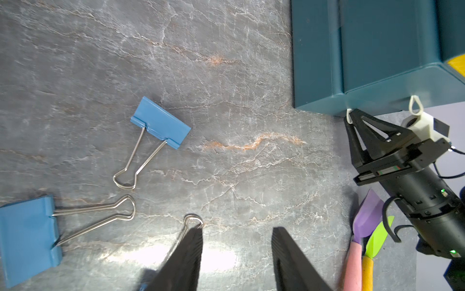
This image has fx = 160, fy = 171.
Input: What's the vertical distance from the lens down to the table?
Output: 18.8 cm.
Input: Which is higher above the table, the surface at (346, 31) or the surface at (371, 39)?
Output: The surface at (371, 39).
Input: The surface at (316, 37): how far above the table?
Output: 5.1 cm.
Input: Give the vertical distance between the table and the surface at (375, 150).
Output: 7.9 cm.
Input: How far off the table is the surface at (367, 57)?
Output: 10.6 cm.
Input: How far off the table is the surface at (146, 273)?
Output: 0.0 cm.
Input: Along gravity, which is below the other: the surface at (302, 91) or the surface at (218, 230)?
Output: The surface at (218, 230).
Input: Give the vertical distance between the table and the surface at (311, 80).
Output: 3.8 cm.
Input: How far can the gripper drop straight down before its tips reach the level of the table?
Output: 10.0 cm.
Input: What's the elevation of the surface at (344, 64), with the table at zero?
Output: 8.2 cm.
